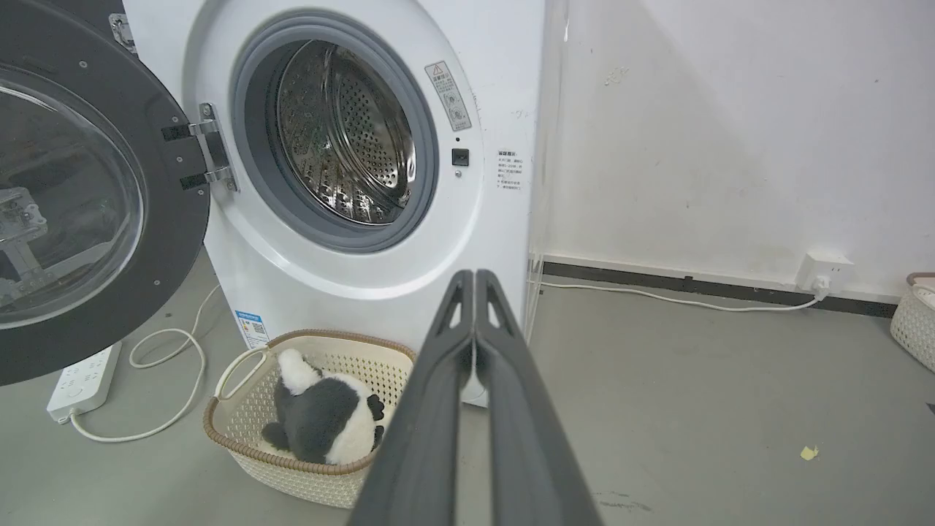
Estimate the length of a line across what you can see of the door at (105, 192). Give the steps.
True size ≈ 42.0 cm
Edges: (105, 34), (105, 348)
Size in the image = 348 − 34 = 314 px
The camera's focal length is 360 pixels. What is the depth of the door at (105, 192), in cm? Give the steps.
Distance = focal length × true size ÷ size in the image = 360 × 42.0 ÷ 314 = 48.2 cm
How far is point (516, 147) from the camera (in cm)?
41.6
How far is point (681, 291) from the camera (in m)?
0.990
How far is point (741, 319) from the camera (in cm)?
88.7
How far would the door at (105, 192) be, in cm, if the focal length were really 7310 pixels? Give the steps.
Distance = focal length × true size ÷ size in the image = 7310 × 42.0 ÷ 314 = 977.8 cm
